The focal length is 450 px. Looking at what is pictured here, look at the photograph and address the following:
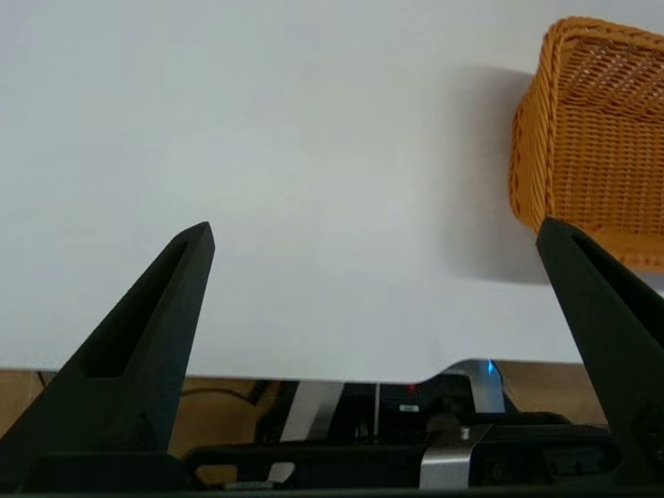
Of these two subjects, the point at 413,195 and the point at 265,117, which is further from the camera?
the point at 413,195

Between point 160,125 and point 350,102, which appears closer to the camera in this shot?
point 160,125

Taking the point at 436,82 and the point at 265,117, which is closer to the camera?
the point at 265,117

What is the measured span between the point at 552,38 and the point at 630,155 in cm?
18.9

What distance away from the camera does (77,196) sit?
1.143ft

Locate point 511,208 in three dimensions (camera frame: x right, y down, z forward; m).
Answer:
(0.176, -0.040, 0.432)

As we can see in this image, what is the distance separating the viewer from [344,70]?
1.309 feet

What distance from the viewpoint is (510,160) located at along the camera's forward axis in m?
0.434

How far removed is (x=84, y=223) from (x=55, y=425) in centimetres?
32.3

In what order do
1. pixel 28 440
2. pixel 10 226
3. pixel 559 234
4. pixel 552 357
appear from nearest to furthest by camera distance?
pixel 28 440 → pixel 559 234 → pixel 10 226 → pixel 552 357

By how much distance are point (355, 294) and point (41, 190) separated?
0.850ft

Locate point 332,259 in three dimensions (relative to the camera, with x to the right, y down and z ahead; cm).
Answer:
(0.1, 0.9, 39.0)

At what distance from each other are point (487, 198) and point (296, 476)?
31.1 centimetres

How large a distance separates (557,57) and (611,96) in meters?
0.129

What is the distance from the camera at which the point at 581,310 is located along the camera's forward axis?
0.100 metres

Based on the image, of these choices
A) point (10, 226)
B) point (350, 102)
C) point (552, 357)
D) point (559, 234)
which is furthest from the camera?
point (552, 357)

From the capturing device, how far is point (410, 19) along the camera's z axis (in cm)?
41.6

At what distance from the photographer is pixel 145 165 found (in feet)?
1.181

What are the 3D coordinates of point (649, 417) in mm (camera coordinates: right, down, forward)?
(57, 30, 77)

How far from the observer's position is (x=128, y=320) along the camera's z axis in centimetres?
8.8

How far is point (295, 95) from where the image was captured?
389 mm

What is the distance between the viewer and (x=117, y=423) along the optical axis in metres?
0.067

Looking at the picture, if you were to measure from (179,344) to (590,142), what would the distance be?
477 millimetres
